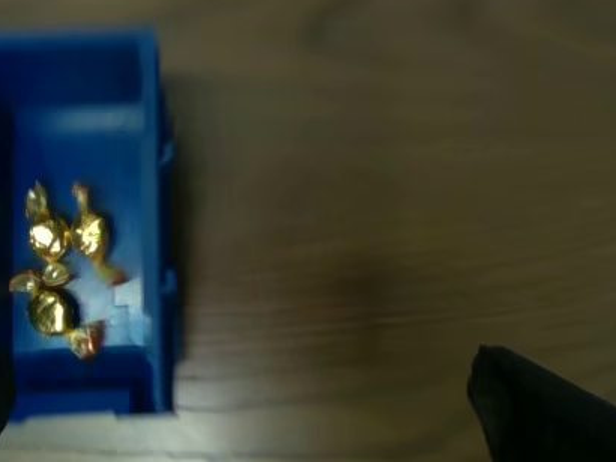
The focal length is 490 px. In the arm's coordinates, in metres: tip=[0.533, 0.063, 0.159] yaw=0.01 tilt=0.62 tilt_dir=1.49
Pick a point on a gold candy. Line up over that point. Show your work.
Gold candy: at (90, 231)
Spot straight below the gripper: (228, 289)
Gap right in the image ≈ -0.075 m
Gap up in the image ≈ 0.030 m
Image right, in the arm's axes = (cos(yaw), sin(yaw)) = (cos(0.01), sin(0.01)) = (1.000, 0.010)
Image up, in the arm's axes = (-sin(yaw), cos(yaw)) = (-0.010, 1.000)
Move = gap right * image right + gap up * image up = -0.075 * (1.000, 0.010) + 0.030 * (-0.010, 1.000) = (-0.075, 0.029) m
Goal = tip + move = (0.533, 0.063) + (-0.075, 0.029) = (0.458, 0.092) m
Length of the move = sqrt((-0.075)^2 + 0.029^2) = 0.080 m
Lined up before the move (within 0.02 m)? 0.080 >= 0.02, so no
